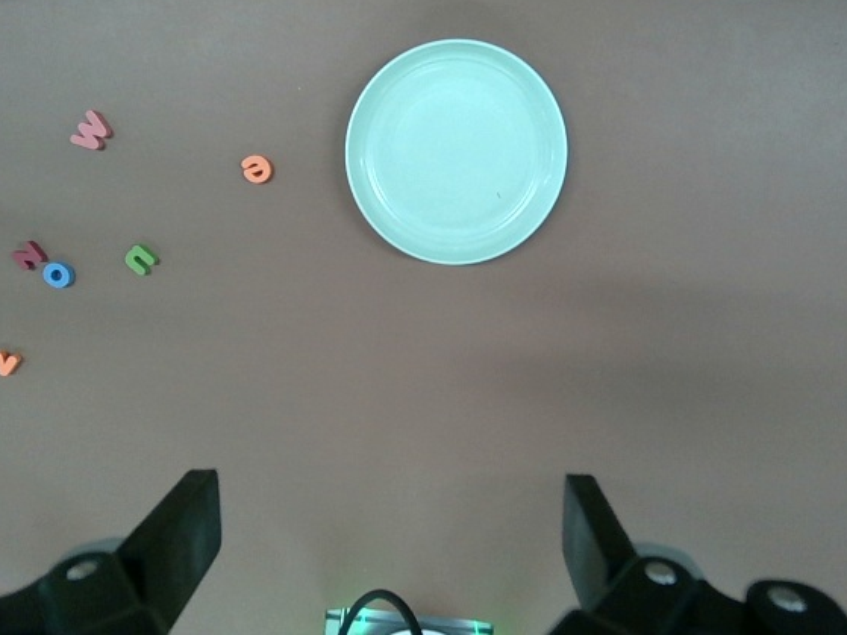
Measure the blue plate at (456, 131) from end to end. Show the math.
True size ≈ 19.9 cm
Endpoints: (456, 40), (456, 264)
Size in pixels = 264 - 40 = 224 px
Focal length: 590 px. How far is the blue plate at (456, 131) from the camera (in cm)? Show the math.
Depth = focal length × true size / size in pixels = 590 × 19.9 / 224 = 52.4 cm
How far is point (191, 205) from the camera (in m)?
0.557
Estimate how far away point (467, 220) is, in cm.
55.7
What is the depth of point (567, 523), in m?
0.141
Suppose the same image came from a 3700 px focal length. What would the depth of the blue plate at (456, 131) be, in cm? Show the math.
Depth = focal length × true size / size in pixels = 3700 × 19.9 / 224 = 328.7 cm
